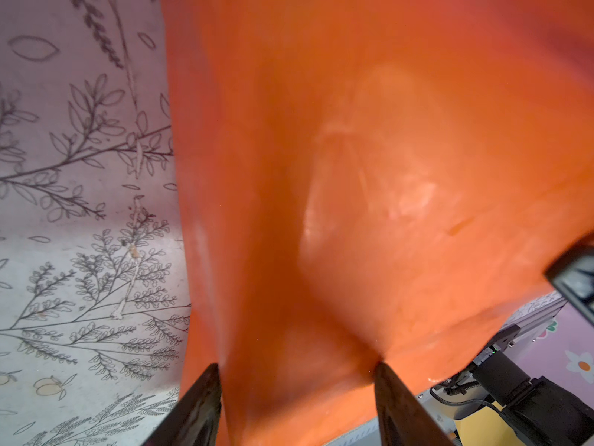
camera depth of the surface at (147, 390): 6.0 inches
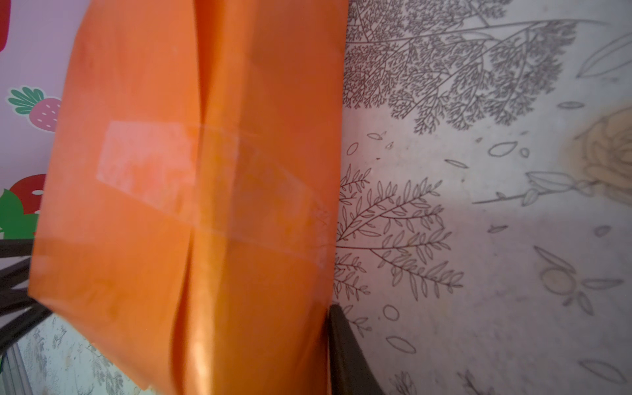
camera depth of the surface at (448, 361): 3.2 inches
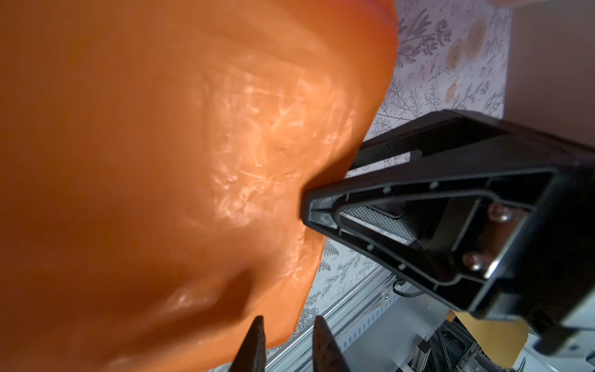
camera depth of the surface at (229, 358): 4.1 inches
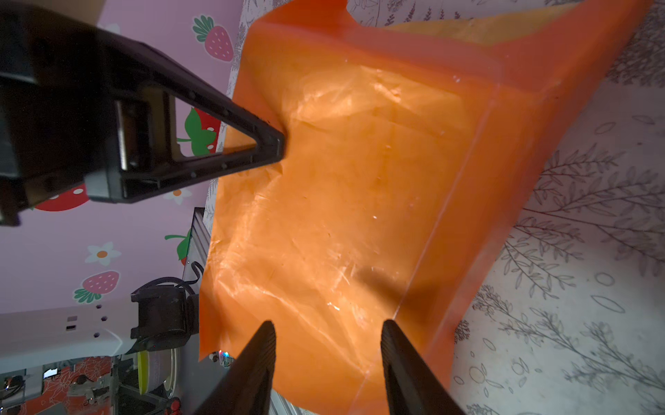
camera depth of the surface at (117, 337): 12.3 inches
